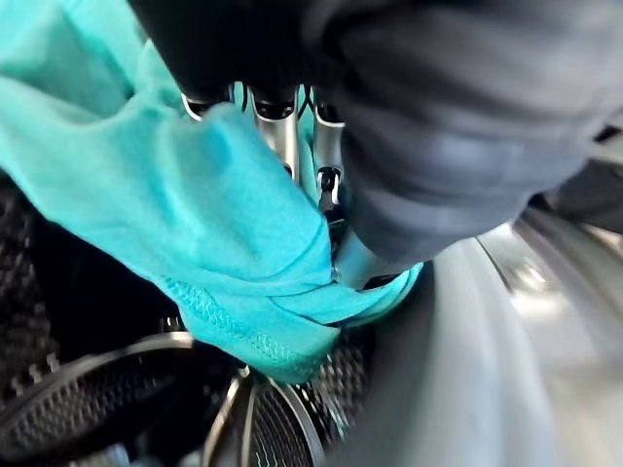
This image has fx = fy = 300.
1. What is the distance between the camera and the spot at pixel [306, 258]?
8.1 centimeters
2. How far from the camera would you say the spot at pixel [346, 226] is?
8.7 centimeters
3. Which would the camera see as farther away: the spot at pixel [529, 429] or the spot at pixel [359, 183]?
The spot at pixel [529, 429]
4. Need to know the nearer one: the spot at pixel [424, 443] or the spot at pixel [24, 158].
The spot at pixel [24, 158]
